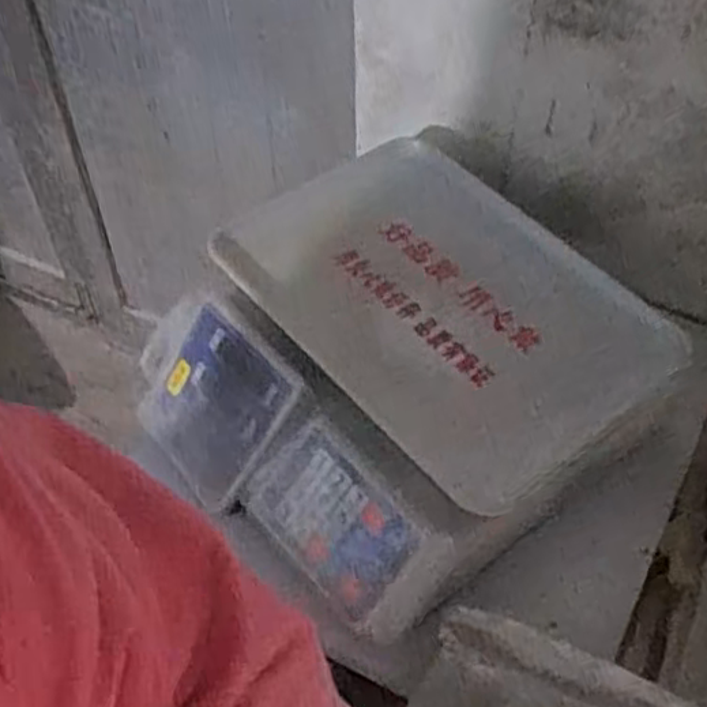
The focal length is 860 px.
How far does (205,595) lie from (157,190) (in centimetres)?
120.8

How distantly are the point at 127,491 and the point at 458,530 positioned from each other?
0.325m

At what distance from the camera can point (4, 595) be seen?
22.9 cm

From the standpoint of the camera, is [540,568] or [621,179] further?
[621,179]

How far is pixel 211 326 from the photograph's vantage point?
0.690 meters

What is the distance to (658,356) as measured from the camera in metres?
0.632

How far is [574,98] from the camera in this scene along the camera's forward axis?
759 mm

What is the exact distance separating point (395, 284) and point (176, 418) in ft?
0.691

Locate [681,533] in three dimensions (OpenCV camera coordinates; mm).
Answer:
(361, 198, 929)

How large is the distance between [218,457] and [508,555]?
236mm

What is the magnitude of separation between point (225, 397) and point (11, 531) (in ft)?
1.467

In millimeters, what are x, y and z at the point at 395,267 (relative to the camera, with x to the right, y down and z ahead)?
(34, -69, 696)

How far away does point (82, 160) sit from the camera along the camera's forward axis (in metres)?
1.495

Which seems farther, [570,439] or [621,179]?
[621,179]

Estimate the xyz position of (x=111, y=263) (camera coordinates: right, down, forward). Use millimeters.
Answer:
(-446, -165, 1619)

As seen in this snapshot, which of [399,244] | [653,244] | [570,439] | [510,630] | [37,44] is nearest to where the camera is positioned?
[510,630]

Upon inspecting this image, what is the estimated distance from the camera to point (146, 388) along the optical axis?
73.5 centimetres

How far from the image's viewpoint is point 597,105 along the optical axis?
753mm

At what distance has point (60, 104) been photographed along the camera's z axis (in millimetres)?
1464

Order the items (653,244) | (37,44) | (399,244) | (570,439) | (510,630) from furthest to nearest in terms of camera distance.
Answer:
(37,44) > (653,244) > (399,244) > (570,439) > (510,630)

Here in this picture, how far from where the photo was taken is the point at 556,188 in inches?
31.54

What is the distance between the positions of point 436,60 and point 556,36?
118mm

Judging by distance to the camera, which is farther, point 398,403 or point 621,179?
point 621,179
